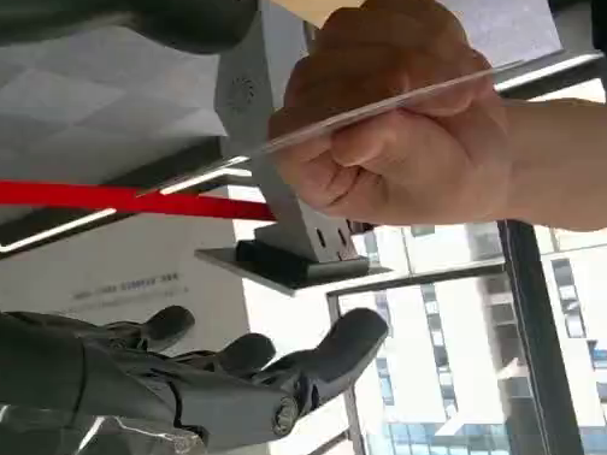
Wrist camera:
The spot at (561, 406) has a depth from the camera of 2.948 meters.
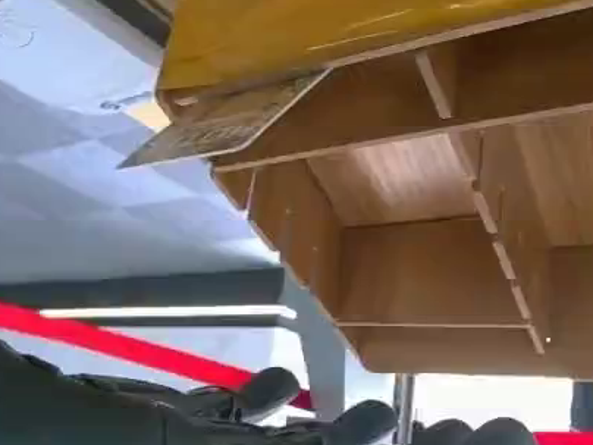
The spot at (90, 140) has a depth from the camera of 2.259 meters.
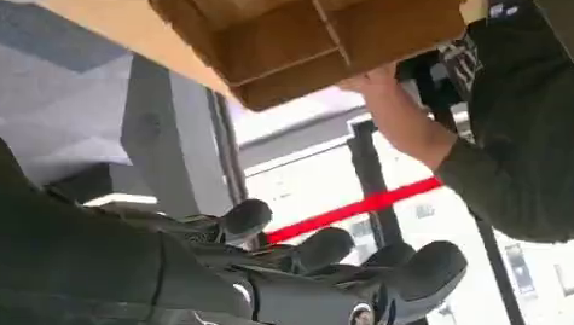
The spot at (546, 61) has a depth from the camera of 0.957 meters.
